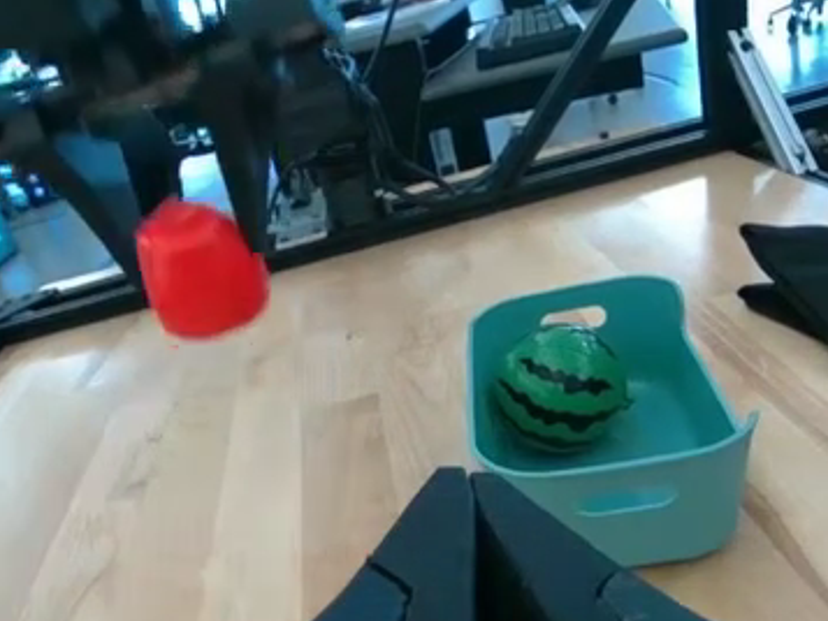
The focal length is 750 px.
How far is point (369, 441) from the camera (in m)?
0.419
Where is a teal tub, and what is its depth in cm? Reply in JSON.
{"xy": [645, 492], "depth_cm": 26.5}
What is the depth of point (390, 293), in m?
0.605
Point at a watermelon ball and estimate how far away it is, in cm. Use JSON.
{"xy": [564, 376], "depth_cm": 33.9}
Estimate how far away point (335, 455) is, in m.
0.415
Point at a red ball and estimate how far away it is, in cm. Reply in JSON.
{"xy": [202, 269], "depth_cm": 31.4}
